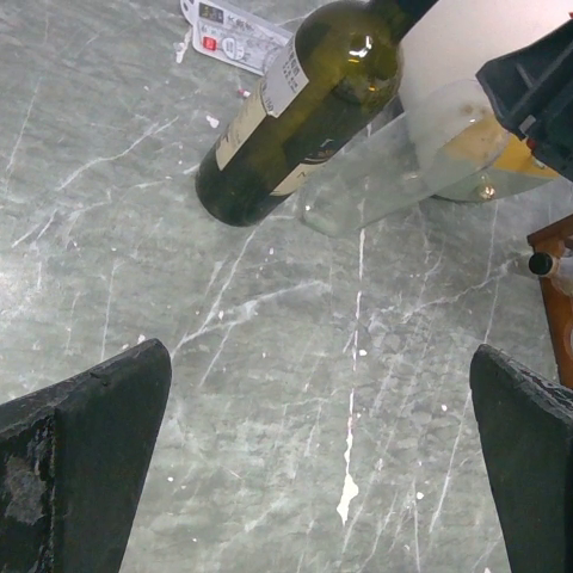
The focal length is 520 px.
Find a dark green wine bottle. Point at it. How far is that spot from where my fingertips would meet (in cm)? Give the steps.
Where the fingertips would meet: pixel (318, 350), depth ≈ 14.9 cm
Dark green wine bottle: pixel (328, 82), depth ≈ 31.2 cm
Ahead = object depth - fingertip depth = 31.2 - 14.9 = 16.3 cm
Right of the fingertips ≈ -0.1 cm
Down from the fingertips ≈ -14.3 cm
Straight-line distance = √(ahead² + right² + down²) = √(16.3² + (-0.1)² + (-14.3)²) = 21.7 cm
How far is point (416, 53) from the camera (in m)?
0.543
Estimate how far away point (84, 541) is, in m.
0.099
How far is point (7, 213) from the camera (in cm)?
35.4
